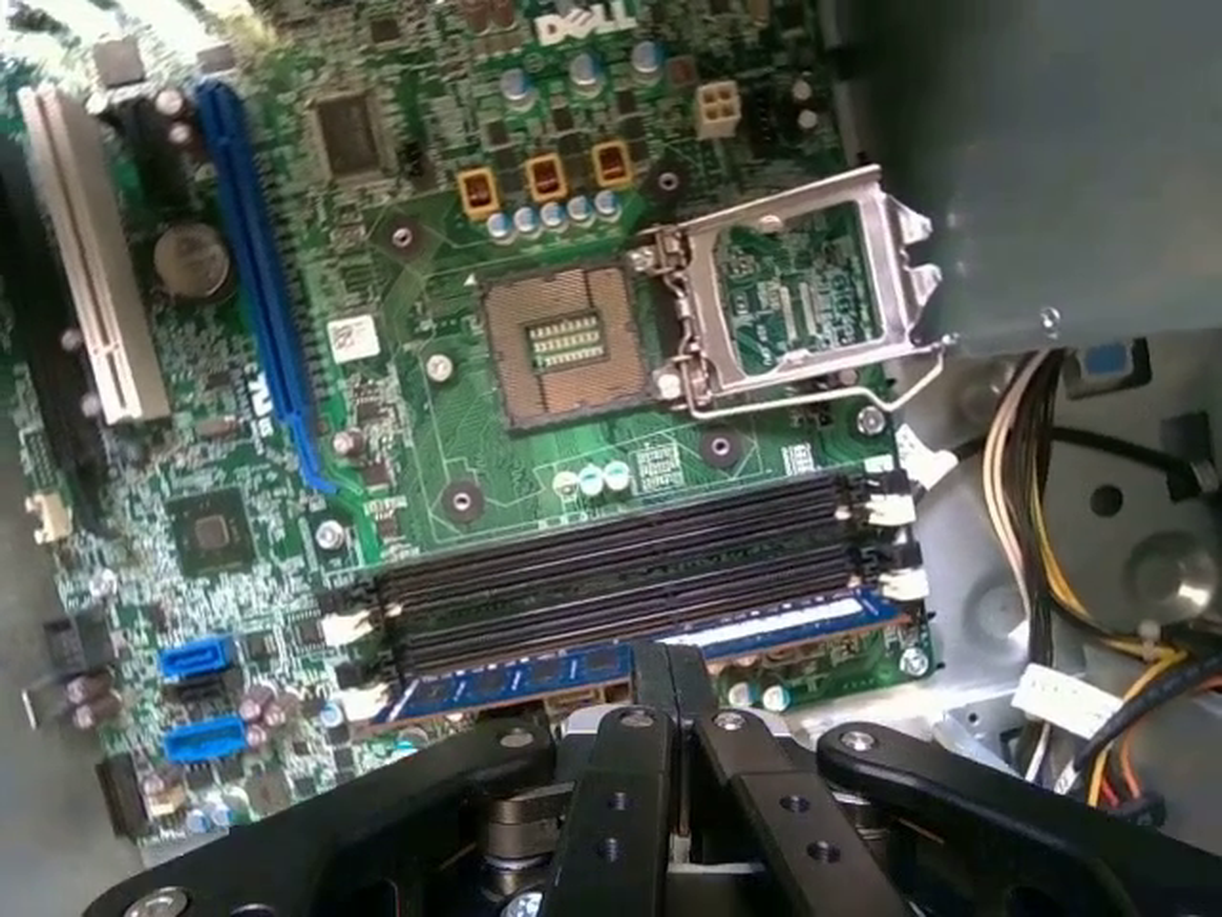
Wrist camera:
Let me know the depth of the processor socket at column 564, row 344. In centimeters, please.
21.1 cm

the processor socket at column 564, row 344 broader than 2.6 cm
Yes

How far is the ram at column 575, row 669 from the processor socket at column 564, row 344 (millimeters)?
88 mm

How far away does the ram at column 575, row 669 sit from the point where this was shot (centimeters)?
19.8 cm

